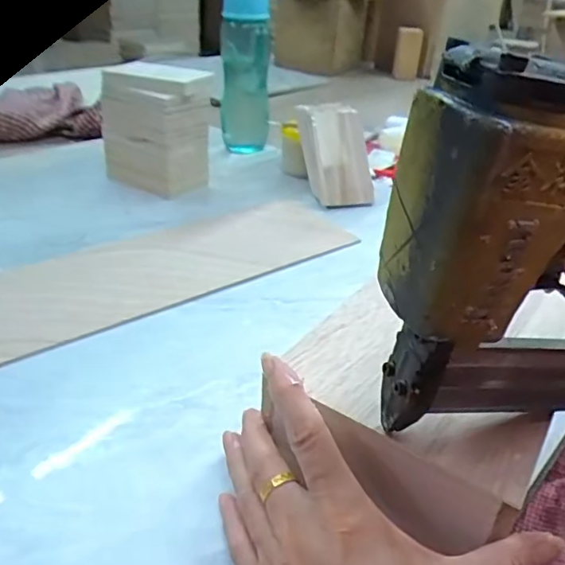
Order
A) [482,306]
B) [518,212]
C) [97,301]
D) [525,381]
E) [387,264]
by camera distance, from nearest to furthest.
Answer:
[518,212] → [482,306] → [387,264] → [525,381] → [97,301]

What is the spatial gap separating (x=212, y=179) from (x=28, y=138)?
38.3 centimetres

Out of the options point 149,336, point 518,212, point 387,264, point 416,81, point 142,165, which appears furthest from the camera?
point 416,81

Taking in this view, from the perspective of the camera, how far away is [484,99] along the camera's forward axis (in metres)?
0.170

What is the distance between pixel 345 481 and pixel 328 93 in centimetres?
140.1

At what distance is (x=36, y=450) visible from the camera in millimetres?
340

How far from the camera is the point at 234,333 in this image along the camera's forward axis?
1.502 ft

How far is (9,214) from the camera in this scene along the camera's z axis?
62.4 cm

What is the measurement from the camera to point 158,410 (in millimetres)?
378

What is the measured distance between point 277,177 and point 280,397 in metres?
0.561

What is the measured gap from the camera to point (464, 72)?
6.83 inches

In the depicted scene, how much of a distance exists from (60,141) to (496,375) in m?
0.891

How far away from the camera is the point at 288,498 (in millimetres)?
257

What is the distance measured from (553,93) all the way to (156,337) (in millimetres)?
348

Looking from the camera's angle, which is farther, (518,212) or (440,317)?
(440,317)

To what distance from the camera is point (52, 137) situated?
94.0 cm

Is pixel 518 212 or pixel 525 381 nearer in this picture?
pixel 518 212

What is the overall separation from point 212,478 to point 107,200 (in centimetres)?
47.2

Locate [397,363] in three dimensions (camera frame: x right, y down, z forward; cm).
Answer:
(5.4, 3.8, 25.3)

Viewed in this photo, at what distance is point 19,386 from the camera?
0.390 meters

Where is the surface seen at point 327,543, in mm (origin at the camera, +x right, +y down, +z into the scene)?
(19, 111, 228)

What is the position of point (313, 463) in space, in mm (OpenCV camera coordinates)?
(14, 83, 246)

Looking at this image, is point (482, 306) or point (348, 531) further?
point (348, 531)
